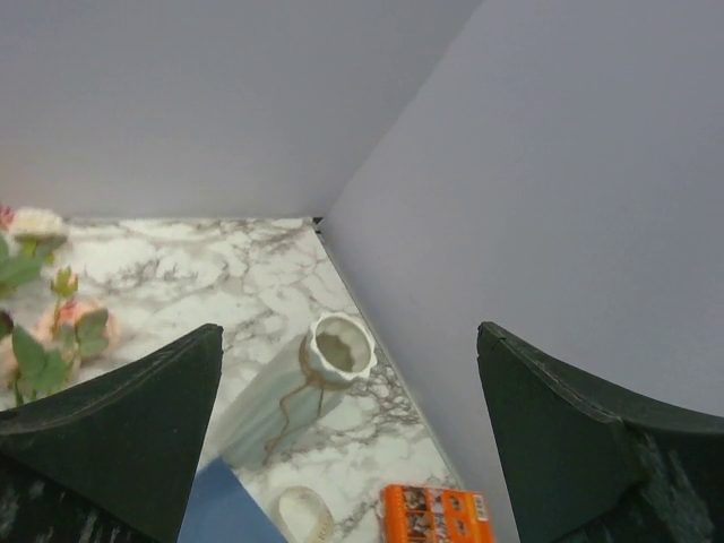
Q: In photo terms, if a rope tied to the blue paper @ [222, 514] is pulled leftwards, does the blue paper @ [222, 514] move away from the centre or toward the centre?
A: away from the centre
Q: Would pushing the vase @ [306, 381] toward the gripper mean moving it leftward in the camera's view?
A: no
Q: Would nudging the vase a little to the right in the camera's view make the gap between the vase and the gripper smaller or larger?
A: smaller
